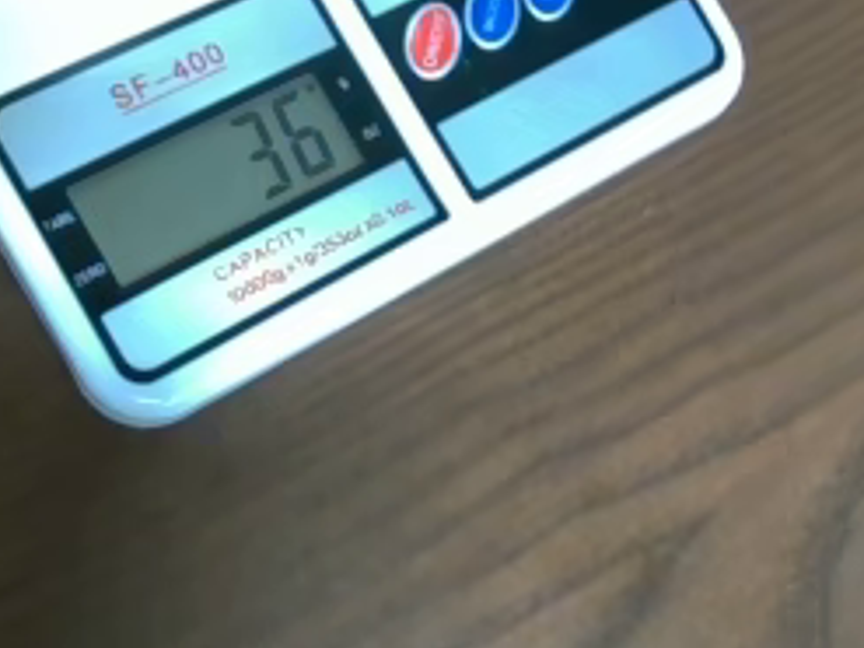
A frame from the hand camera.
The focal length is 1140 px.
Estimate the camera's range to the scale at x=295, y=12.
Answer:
In this image, the depth of the scale at x=295, y=12 is roughly 21 cm.
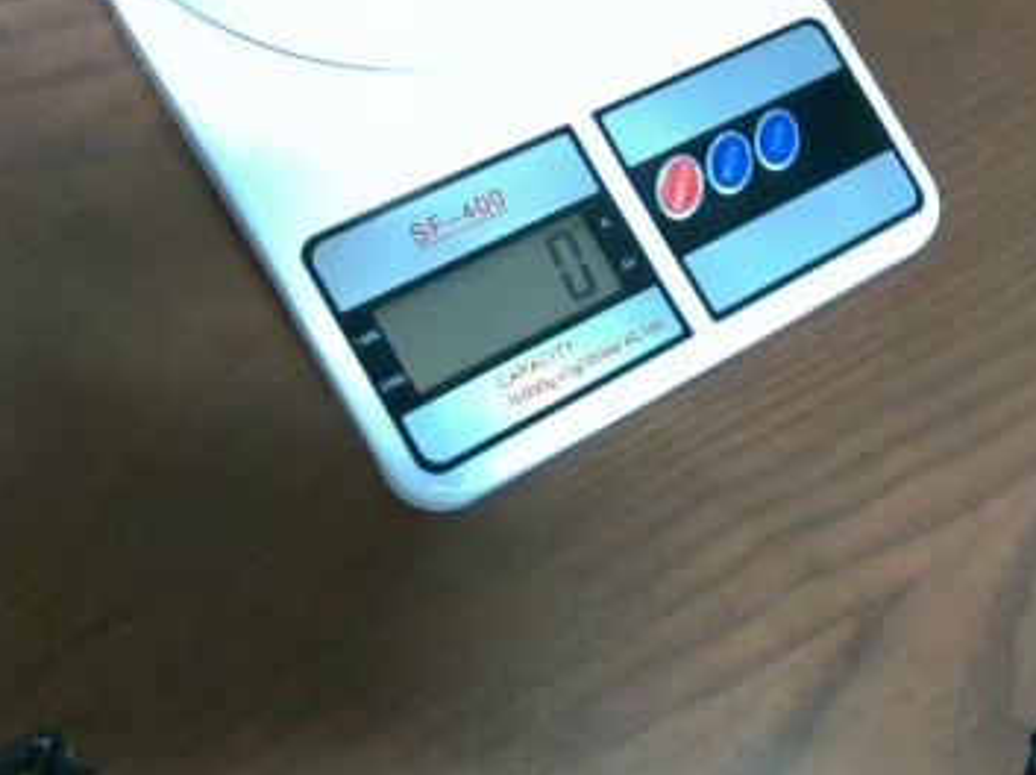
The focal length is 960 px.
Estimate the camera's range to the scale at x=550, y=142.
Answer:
In this image, the depth of the scale at x=550, y=142 is roughly 21 cm.
